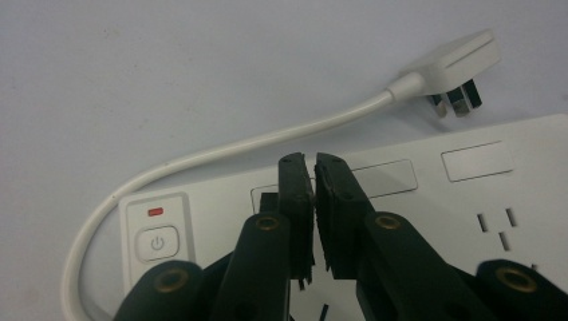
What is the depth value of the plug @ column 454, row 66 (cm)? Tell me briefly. Somewhere near 12.8 centimeters.
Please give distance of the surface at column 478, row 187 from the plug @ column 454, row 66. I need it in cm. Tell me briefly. ~5.4 centimeters
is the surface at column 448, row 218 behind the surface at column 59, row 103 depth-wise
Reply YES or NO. NO.
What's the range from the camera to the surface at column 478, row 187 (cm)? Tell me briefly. About 12.5 centimeters.
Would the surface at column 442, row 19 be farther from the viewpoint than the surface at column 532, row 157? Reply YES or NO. YES.
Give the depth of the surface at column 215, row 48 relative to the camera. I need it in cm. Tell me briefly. 17.9 centimeters from the camera.
